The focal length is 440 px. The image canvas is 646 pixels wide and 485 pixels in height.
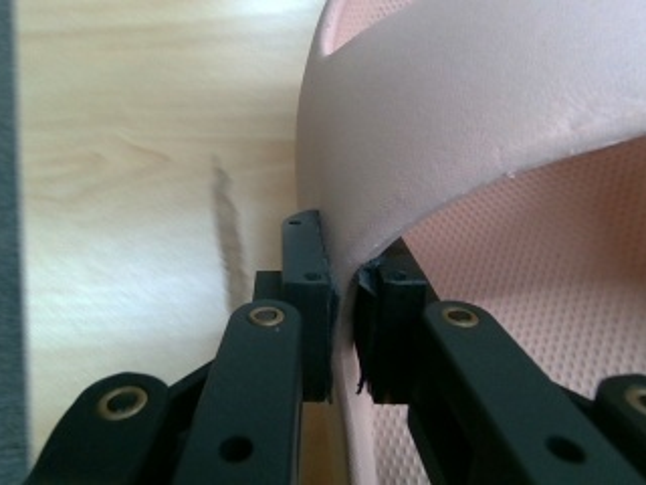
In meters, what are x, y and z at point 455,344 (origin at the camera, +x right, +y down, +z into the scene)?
(0.020, 0.016, 0.069)

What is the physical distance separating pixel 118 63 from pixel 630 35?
0.177 meters

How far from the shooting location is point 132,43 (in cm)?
18.5

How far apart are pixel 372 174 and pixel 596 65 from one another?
4.2 centimetres

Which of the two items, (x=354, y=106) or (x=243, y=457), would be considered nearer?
(x=243, y=457)

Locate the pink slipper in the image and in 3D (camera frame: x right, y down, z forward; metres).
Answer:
[509, 112], at (0.033, -0.023, 0.079)

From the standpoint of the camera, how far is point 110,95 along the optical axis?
0.570 feet

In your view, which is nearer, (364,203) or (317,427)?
(364,203)

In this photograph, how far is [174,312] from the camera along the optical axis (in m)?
0.155

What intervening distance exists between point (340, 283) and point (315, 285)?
0.039 feet

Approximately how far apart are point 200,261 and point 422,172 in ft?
0.345

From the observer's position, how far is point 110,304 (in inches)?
5.88

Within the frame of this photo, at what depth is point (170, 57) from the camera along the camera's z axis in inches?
7.40

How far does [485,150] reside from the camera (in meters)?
0.079

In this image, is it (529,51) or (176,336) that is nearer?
(529,51)

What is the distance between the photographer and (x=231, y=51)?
19.9 cm

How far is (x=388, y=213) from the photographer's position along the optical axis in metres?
0.087

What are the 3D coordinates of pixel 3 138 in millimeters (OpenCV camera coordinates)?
(-602, -196, 771)
